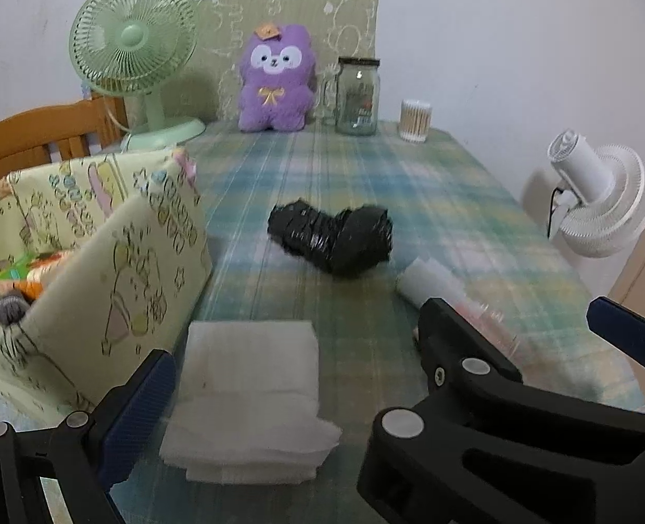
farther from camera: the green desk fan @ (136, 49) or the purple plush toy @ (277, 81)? The purple plush toy.
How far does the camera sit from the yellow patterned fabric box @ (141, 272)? 127 mm.
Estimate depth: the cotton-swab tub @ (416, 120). 507 mm.
